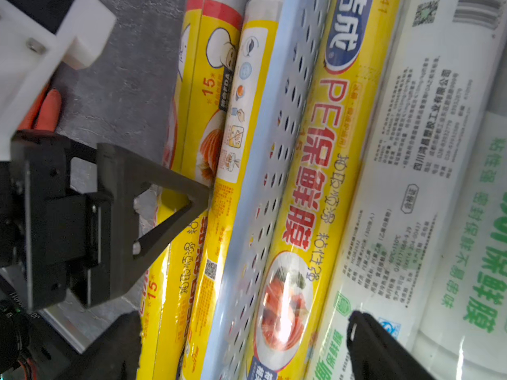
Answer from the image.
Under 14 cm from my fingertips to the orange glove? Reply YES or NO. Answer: NO
